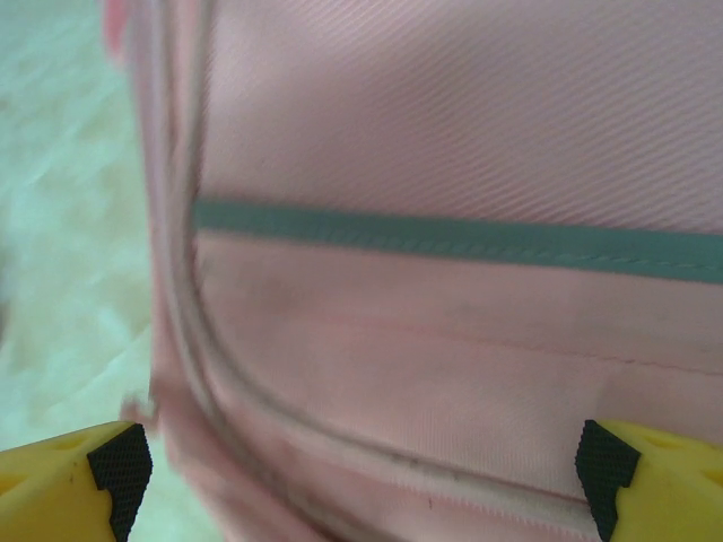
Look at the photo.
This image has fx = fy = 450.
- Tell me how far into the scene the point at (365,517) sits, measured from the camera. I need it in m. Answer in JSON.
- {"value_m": 0.141}
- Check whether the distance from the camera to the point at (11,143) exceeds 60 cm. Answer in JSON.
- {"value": false}
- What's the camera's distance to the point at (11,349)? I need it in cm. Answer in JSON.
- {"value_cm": 23.7}
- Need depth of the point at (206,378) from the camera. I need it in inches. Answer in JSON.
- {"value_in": 6.6}
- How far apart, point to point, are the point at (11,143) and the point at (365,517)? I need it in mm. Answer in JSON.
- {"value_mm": 276}
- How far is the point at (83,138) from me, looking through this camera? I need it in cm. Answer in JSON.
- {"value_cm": 22.9}
